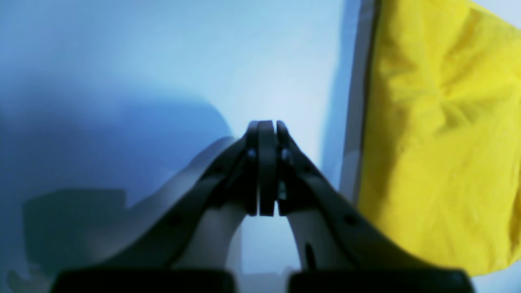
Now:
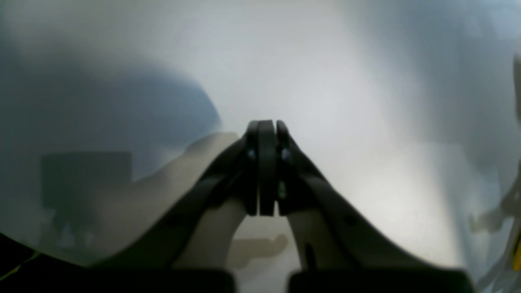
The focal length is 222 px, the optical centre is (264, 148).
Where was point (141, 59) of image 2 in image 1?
out of view
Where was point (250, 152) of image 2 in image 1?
on the gripper
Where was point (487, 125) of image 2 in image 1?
[349, 115]
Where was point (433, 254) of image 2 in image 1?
hidden
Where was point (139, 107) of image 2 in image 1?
out of view
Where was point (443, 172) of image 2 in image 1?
hidden
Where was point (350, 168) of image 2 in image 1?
hidden
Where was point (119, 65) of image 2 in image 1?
out of view
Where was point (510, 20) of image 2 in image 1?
out of view
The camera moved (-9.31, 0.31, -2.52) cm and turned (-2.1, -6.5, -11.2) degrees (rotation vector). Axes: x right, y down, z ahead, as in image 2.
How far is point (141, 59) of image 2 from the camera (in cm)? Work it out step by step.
In image 1: out of view, so can't triangulate
Estimated depth ≈ 14.9 cm
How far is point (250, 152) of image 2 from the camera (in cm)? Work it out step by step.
In image 1: it moves with the camera, so can't triangulate
Estimated depth ≈ 9.5 cm
